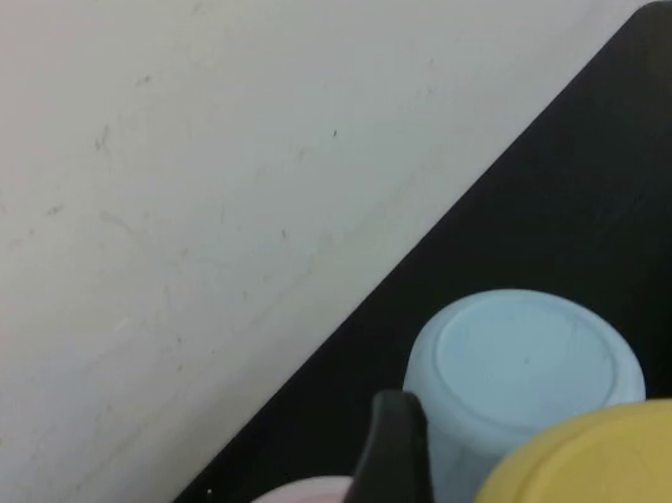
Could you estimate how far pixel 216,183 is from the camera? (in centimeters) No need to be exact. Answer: 28cm
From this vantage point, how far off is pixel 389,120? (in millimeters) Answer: 368mm
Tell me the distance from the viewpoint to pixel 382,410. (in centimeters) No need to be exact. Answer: 10cm
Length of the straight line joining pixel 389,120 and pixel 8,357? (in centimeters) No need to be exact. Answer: 21cm
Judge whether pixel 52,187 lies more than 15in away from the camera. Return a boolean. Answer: false
